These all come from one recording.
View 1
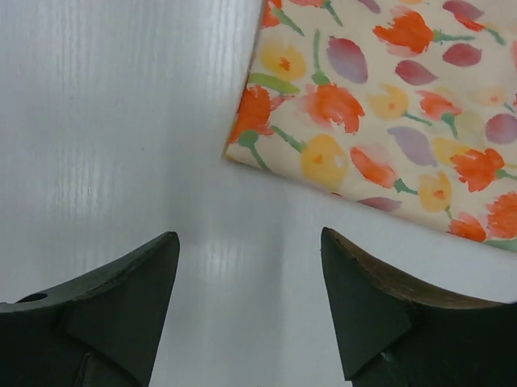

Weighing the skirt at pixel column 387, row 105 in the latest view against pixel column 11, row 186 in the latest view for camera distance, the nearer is pixel column 11, row 186 in the latest view.
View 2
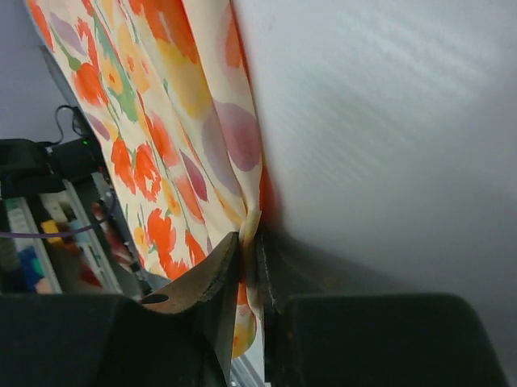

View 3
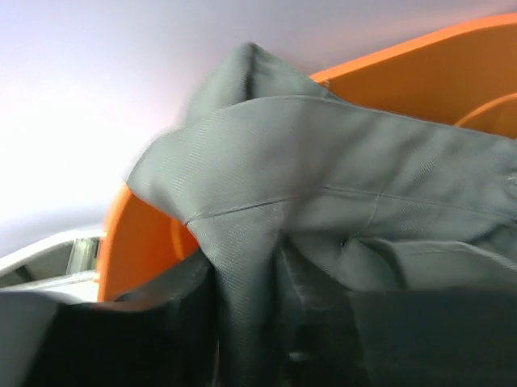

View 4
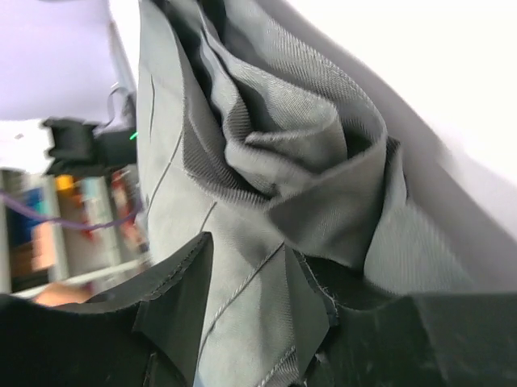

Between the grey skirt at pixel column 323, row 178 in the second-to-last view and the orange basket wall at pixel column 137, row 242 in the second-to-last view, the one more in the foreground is the grey skirt.
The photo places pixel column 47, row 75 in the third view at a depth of 18.6 cm.
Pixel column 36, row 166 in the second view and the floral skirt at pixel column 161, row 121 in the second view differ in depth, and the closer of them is the floral skirt at pixel column 161, row 121 in the second view.
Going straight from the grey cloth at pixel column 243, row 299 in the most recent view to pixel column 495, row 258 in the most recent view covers 10.3 cm.
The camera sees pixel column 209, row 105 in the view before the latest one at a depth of 13.2 cm.
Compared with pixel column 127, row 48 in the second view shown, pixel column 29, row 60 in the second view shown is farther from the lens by 48.9 cm.
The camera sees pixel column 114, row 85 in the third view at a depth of 19.5 cm.
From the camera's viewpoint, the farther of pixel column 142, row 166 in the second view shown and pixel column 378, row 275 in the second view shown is pixel column 142, row 166 in the second view shown.
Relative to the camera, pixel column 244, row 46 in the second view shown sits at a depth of 10.4 cm.
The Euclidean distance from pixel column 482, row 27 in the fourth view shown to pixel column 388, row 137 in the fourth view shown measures 3.6 cm.
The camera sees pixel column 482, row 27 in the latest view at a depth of 6.6 cm.
